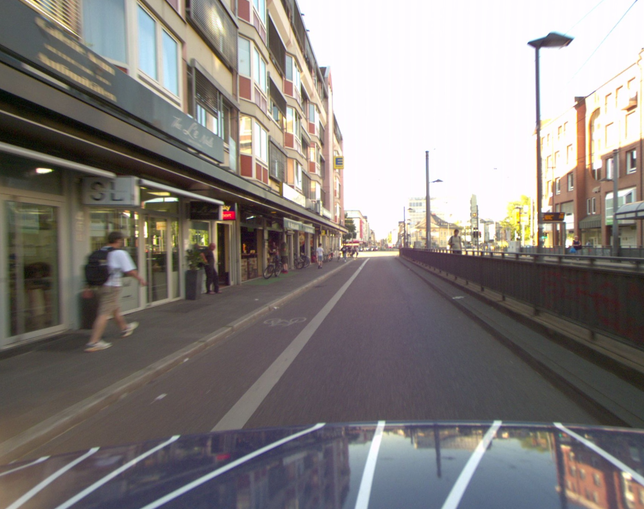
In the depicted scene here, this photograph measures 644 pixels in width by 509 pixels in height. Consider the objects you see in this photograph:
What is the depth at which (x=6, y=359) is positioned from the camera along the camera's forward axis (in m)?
5.83

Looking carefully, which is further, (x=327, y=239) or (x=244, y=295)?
(x=327, y=239)

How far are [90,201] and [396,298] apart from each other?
24.8ft

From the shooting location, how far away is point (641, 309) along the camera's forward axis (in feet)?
8.69

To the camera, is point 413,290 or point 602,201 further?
point 602,201

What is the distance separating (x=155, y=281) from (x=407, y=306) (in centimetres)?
651

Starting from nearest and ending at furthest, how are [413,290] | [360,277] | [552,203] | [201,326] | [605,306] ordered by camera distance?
1. [605,306]
2. [201,326]
3. [413,290]
4. [360,277]
5. [552,203]

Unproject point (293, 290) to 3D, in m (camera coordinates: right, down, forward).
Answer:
(-0.93, 1.32, 12.91)

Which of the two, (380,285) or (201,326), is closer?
(201,326)

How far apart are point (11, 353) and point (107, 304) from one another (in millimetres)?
1541

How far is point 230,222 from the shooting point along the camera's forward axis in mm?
11605

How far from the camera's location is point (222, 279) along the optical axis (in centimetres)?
1332

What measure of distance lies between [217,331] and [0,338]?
2.89 meters

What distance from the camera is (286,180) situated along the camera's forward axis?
19.7m

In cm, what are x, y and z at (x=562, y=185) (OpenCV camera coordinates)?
(2914, -839, 3708)

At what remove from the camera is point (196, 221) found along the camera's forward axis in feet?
33.0

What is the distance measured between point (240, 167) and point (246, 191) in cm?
268

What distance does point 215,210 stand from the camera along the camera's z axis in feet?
32.4

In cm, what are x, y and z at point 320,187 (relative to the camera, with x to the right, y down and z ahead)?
(10, -550, 2881)

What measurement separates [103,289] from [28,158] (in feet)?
7.78

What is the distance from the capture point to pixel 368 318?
778 cm

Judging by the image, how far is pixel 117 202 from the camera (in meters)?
6.65

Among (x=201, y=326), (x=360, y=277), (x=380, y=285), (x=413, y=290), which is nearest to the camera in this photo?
(x=201, y=326)
